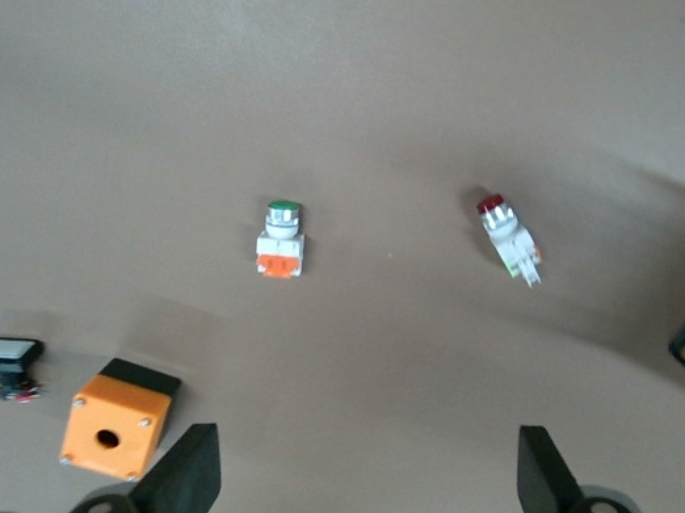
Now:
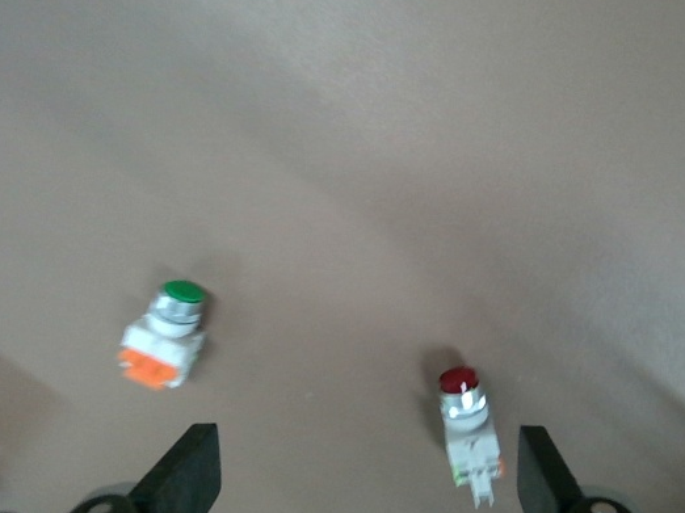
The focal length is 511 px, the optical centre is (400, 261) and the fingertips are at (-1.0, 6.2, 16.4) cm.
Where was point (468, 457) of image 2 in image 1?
[513, 251]
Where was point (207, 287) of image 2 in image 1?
[296, 200]
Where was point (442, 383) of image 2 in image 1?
[480, 210]
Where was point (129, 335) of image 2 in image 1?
[259, 244]
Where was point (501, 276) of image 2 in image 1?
[496, 124]
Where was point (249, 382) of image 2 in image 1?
[346, 258]
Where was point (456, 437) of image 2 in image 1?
[500, 241]
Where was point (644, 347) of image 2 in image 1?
[613, 141]
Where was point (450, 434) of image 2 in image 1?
[496, 241]
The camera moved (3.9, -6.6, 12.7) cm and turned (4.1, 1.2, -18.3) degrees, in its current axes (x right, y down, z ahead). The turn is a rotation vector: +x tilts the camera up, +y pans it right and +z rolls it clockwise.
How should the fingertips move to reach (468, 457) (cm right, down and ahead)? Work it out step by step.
In image 1: (513, 251)
Lens distortion: small
Without the rotation = (513, 251) rotated by (-4.1, -1.2, 18.3) degrees = (494, 321)
Shift in y = 321 - 457 = -136 px
Pixels from centre = 321 - 261 = 60 px
Depth = (focal length × move down - pixels from centre × move ahead) / shift = (511 × (-6.6) - 60 × 12.7) / (-136) = (-3372.6 - 762) / (-136) = -4134.6 / (-136) = 30.4 cm
Right of the camera = (x - centre x) × depth / focal length = (468 - 400) × 30.4 / 511 = 4.0 cm
Down from the camera = (y - centre y) × depth / focal length = (457 - 261) × 30.4 / 511 = 11.7 cm
Offset = (right, down, depth) - fingertips = (4.0, 11.7, 30.4) - (-1.0, 6.2, 16.4) = (5.0, 5.5, 14.0) cm
Between the fingers? no
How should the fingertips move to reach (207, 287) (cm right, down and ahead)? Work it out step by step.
In image 1: (296, 200)
Lens distortion: small
Without the rotation = (296, 200) rotated by (-4.1, -1.2, 18.3) degrees = (304, 205)
Shift in x = 304 - 207 = 97 px
Pixels from centre = 304 - 400 = -96 px
Depth = (focal length × move right - pixels from centre × move ahead) / shift = (511 × 3.9 - (-96) × 12.7) / 97 = (1992.9 - (-1219.2)) / 97 = 3212.1 / 97 = 33.1 cm
Right of the camera = (x - centre x) × depth / focal length = (207 - 400) × 33.1 / 511 = -12.5 cm
Down from the camera = (y - centre y) × depth / focal length = (287 - 261) × 33.1 / 511 = 1.7 cm
Offset = (right, down, depth) - fingertips = (-12.5, 1.7, 33.1) - (-1.0, 6.2, 16.4) = (-11.5, -4.5, 16.7) cm
Between the fingers? no
